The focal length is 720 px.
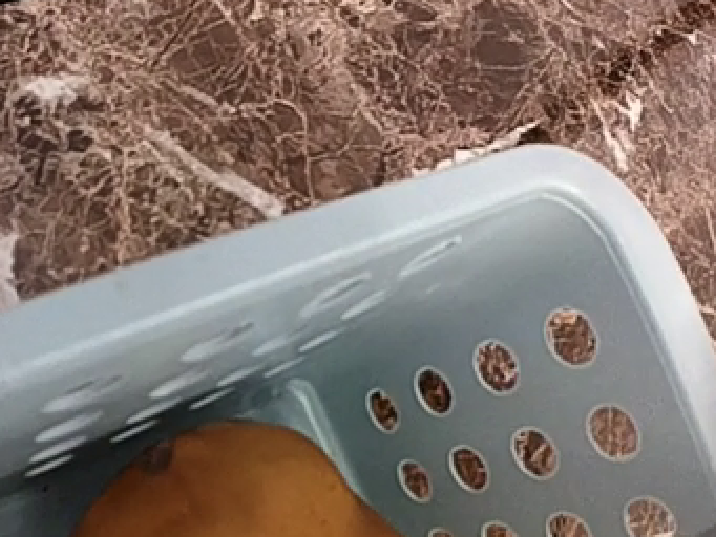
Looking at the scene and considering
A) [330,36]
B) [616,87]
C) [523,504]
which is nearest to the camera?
[523,504]

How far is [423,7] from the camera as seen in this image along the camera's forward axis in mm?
220

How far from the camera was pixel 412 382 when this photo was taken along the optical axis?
0.124 m

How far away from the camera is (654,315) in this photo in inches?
3.44

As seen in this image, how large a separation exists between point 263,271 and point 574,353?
5.3 cm

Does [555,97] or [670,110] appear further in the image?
[670,110]

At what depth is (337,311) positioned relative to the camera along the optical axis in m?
0.094

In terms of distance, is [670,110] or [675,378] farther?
[670,110]

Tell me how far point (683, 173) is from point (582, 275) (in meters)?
0.201

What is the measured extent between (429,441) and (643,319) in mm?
50

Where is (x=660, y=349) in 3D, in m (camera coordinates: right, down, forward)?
(0.039, 0.010, 0.087)

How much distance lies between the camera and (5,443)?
69 mm

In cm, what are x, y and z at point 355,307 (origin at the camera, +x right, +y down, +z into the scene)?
(0.0, 0.5, 9.9)

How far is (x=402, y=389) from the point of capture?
0.126m

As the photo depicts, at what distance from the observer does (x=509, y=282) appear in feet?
0.333

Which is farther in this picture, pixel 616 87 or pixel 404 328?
pixel 616 87

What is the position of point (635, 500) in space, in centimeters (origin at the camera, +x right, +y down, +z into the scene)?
(4.1, 3.2, 9.5)

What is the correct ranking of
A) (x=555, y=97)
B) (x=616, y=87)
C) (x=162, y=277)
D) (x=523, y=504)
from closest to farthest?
1. (x=162, y=277)
2. (x=523, y=504)
3. (x=555, y=97)
4. (x=616, y=87)

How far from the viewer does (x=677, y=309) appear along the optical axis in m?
0.089

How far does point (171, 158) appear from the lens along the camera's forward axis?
15.7cm

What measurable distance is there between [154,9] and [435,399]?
0.119 metres

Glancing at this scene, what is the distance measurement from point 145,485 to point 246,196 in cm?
8.6

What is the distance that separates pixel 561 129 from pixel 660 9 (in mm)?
135
